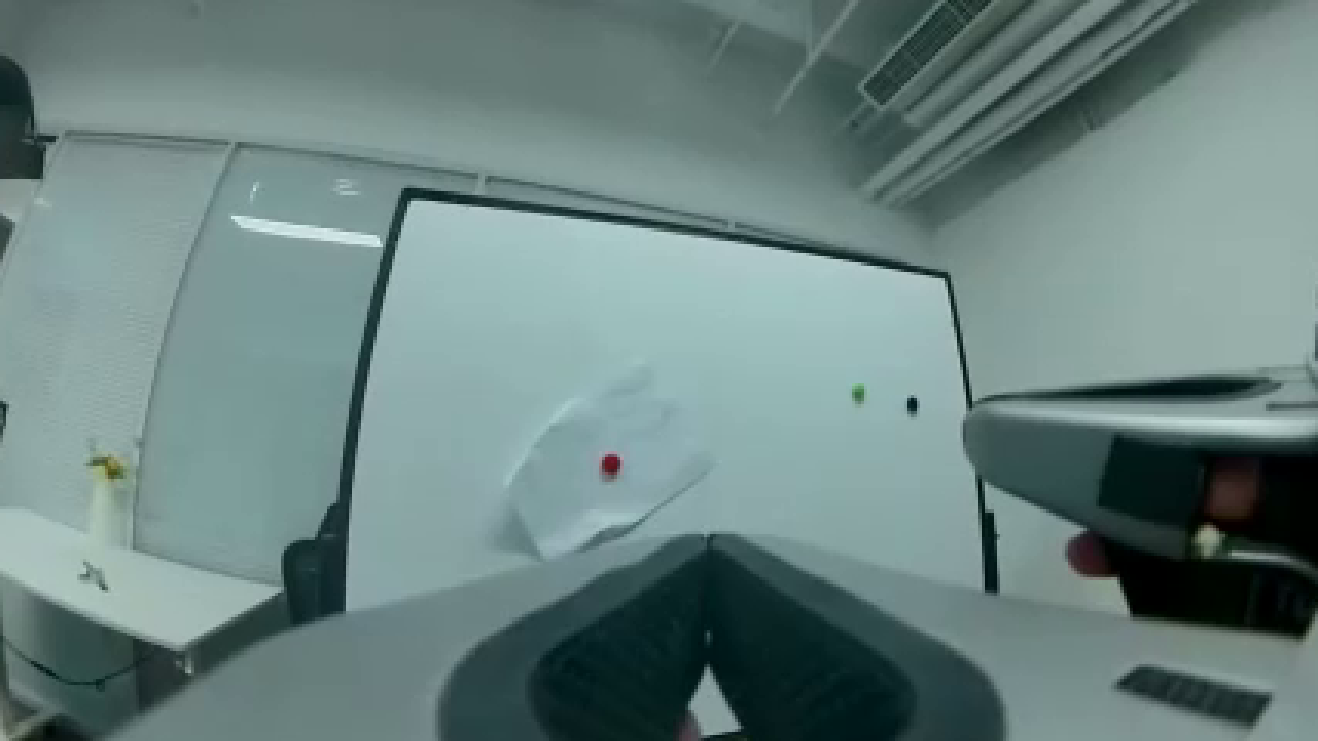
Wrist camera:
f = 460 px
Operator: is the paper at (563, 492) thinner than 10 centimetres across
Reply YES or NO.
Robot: NO.
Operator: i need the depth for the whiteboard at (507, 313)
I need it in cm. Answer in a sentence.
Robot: The distance between the lens and the whiteboard at (507, 313) is 69.7 centimetres.
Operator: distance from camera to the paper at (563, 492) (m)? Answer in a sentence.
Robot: The estimated depth of the paper at (563, 492) from the camera is 0.632 metres.
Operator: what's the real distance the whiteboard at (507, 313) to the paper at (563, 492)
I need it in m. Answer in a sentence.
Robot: The vector from the whiteboard at (507, 313) to the paper at (563, 492) has a length of 0.286 metres.
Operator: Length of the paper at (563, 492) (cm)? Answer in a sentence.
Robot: The physical length of the paper at (563, 492) comes to roughly 29.6 centimetres.
